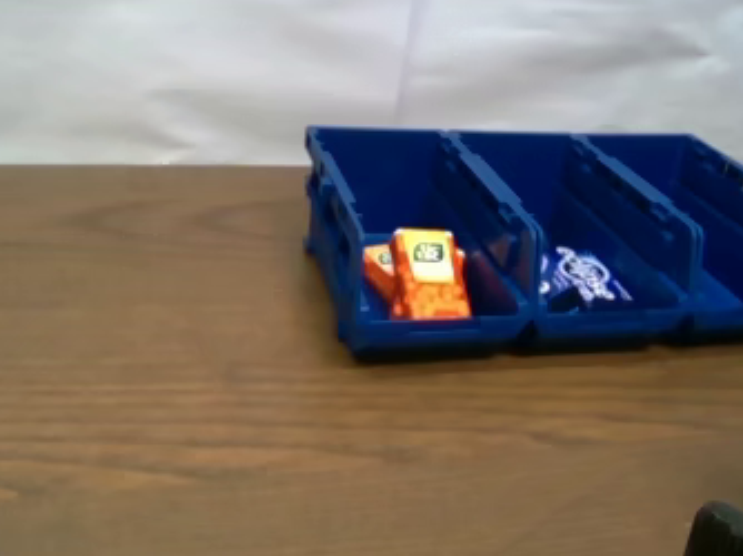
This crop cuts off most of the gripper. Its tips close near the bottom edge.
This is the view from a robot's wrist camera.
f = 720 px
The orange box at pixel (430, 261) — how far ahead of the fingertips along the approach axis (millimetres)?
Still 306 millimetres.
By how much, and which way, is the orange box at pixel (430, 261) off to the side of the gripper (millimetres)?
Looks like 41 millimetres to the right.
